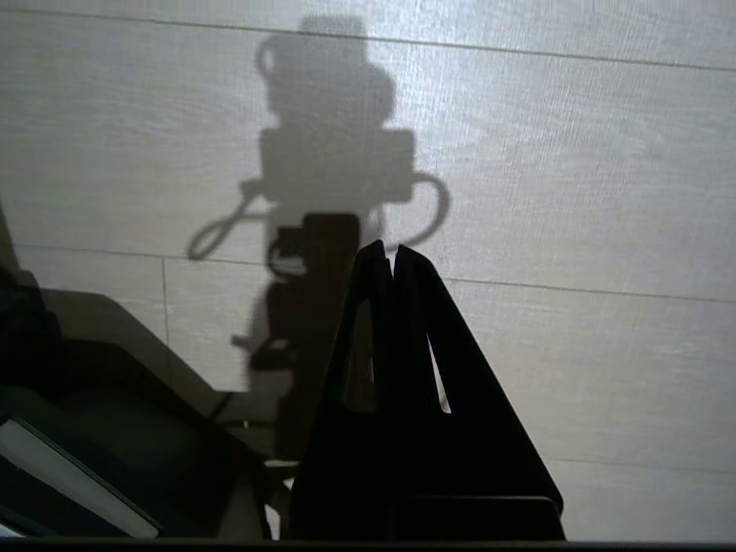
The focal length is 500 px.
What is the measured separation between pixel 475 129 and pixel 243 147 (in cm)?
19.5

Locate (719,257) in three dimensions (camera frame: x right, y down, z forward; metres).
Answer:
(0.316, -0.017, 0.453)

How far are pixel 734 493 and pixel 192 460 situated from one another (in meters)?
0.572

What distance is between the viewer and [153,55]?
387mm

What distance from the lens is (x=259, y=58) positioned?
0.390 m

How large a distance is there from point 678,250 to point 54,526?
0.511 metres

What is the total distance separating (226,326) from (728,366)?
49.3 centimetres

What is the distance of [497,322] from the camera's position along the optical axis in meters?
0.474

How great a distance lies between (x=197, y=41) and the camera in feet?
1.261

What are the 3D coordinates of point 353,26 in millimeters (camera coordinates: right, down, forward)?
(-12, -194, 383)

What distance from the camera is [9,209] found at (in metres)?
0.431

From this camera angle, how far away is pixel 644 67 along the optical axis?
0.396 m

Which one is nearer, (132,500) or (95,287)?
(132,500)

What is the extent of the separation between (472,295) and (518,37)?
0.218 m

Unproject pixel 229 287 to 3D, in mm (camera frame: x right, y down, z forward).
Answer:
(-131, 10, 460)

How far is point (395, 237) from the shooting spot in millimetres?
444

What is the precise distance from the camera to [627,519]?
56.1 centimetres

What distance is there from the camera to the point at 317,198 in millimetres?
431

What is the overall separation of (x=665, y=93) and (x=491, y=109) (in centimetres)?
14.0
